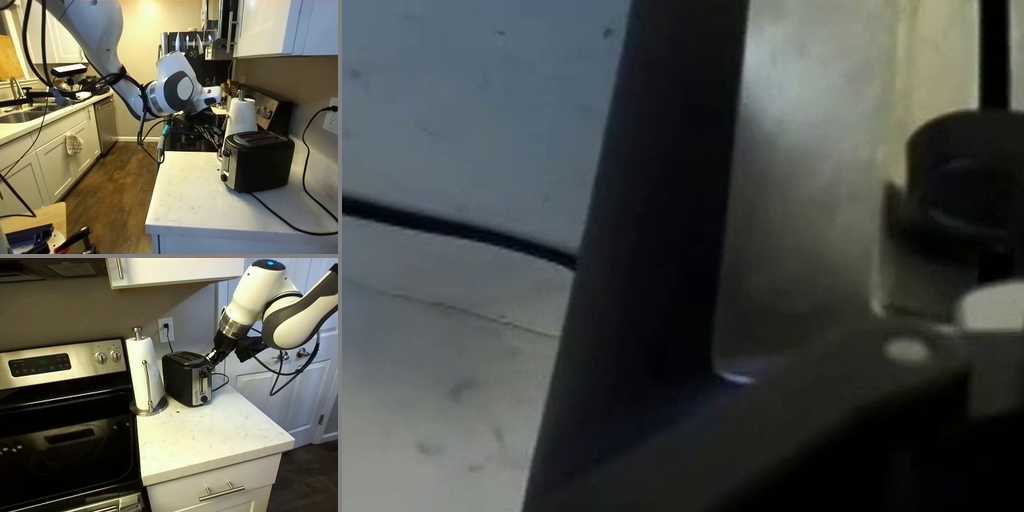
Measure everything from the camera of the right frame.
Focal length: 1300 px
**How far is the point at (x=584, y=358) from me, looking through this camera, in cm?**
22.3 centimetres

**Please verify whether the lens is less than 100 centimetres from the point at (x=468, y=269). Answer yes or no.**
Yes

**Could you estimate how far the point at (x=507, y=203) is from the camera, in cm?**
48.0 centimetres

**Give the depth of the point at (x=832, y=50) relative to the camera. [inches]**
8.7 inches

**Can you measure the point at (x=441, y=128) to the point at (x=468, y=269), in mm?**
88 millimetres

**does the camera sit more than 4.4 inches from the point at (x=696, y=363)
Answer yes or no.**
Yes

